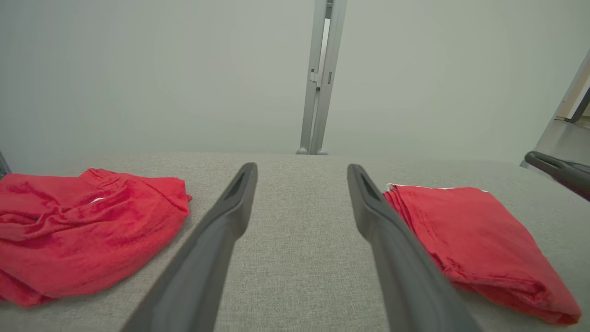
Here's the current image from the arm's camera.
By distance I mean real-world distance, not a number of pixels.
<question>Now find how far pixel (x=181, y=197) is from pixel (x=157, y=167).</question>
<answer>Around 150 mm, point to point.</answer>
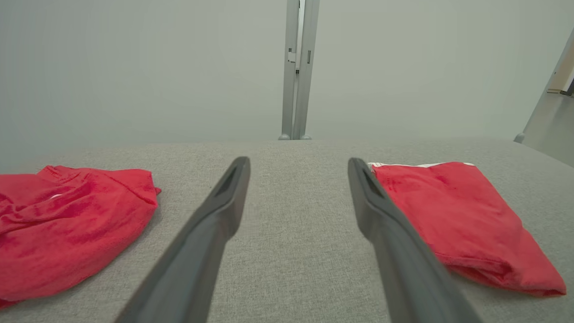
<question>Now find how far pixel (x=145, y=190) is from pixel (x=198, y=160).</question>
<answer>Around 121 mm, point to point.</answer>
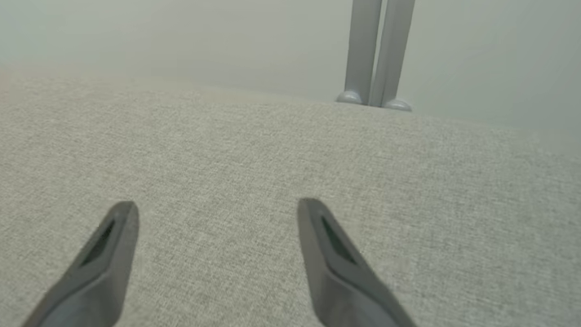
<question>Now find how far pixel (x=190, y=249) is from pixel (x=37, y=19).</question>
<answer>Around 850 mm, point to point.</answer>
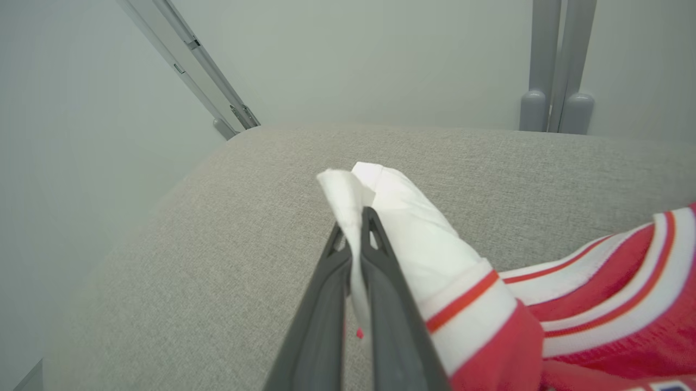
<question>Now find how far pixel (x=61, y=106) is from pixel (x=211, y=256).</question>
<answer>Around 831 mm, point to point.</answer>
